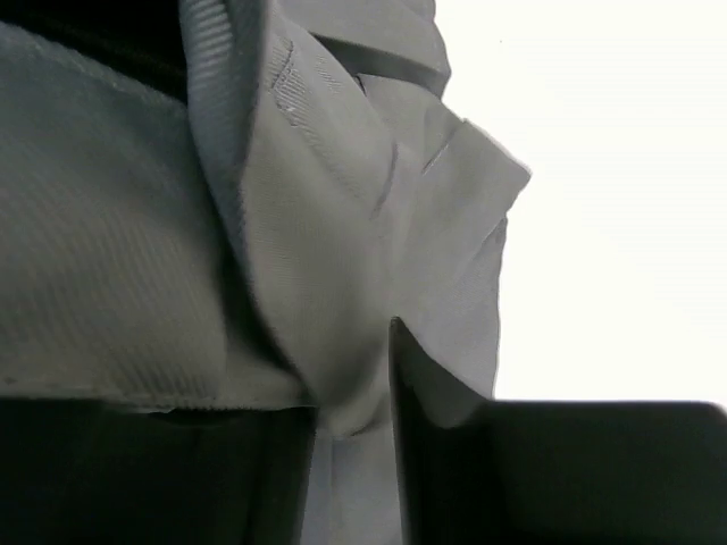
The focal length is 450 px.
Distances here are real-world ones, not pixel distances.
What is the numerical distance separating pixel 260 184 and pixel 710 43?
0.290m

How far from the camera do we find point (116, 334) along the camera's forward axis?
0.225 feet

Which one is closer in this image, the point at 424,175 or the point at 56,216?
the point at 56,216

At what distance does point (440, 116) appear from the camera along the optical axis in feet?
0.628

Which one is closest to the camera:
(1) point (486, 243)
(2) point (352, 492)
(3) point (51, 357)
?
(3) point (51, 357)

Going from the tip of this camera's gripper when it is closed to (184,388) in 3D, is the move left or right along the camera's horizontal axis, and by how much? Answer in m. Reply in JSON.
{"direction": "left", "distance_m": 0.027}

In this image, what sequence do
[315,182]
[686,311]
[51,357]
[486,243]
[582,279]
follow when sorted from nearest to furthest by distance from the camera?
[51,357] → [315,182] → [486,243] → [582,279] → [686,311]

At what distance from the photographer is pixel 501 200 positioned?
21.2 cm

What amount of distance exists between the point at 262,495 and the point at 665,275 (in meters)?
0.275

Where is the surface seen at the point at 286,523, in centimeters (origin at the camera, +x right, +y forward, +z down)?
(-1.8, 9.0, 5.2)

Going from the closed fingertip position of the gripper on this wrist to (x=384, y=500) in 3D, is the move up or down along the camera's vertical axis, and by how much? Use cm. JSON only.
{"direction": "down", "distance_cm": 7.7}

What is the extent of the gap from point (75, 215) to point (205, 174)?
0.023 meters

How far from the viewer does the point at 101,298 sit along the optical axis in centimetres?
6.7

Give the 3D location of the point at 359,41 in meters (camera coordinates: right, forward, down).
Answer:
(-0.005, 0.154, -0.079)

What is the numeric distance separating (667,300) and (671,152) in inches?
3.44

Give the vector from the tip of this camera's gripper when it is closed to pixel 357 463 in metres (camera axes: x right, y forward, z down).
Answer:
(-0.001, 0.026, 0.058)

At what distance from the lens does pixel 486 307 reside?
217 mm

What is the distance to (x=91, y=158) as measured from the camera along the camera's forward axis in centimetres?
7.3

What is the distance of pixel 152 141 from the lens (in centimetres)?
8.1

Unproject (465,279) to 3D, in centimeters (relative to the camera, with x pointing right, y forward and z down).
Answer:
(4.2, 20.6, 0.5)

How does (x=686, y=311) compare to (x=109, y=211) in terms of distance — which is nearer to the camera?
(x=109, y=211)

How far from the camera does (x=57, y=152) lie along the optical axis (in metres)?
0.069

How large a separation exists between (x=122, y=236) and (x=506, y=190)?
0.179m

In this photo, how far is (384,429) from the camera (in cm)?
18.3

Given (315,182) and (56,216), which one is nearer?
(56,216)

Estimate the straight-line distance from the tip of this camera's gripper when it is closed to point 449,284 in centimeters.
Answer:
6.5

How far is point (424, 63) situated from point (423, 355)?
12.4 cm
